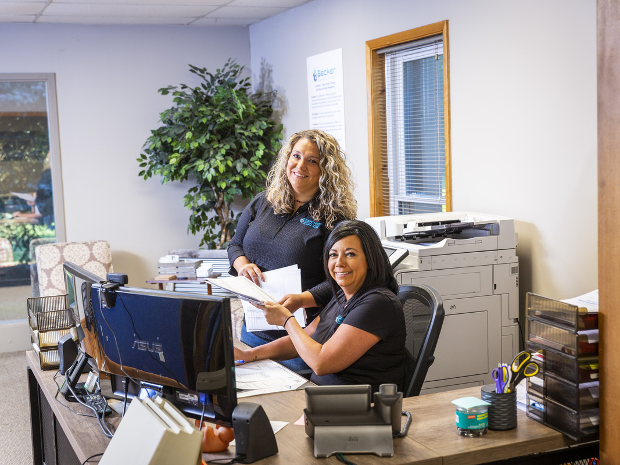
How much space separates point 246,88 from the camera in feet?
18.1

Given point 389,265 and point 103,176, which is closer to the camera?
point 389,265

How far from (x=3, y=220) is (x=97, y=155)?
0.94m

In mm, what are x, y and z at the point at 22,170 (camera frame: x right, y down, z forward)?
(-2412, -524, 5137)

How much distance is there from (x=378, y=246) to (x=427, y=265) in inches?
42.2

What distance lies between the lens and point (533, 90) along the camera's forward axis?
3.13 meters

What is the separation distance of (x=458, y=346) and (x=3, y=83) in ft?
13.7

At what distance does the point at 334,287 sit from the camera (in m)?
2.11

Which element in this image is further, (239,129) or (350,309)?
(239,129)

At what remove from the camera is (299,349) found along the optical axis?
1.92 metres

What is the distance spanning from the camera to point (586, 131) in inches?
113

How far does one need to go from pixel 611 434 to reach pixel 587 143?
5.61 feet

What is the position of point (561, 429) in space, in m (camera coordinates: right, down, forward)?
(0.64, 0.50, 1.58)

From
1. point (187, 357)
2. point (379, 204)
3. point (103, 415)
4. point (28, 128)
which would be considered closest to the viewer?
point (187, 357)

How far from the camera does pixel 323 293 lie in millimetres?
2308

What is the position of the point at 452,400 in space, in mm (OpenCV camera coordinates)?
(404, 474, 1752)

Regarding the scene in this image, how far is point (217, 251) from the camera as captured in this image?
4922mm

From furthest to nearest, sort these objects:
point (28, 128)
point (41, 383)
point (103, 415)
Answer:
point (28, 128)
point (41, 383)
point (103, 415)

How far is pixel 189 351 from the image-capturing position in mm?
1464

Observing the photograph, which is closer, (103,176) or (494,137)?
(494,137)

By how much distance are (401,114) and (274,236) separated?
1984 mm

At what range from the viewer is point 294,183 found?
2.44 m

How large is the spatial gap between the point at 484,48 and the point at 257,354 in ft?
7.09
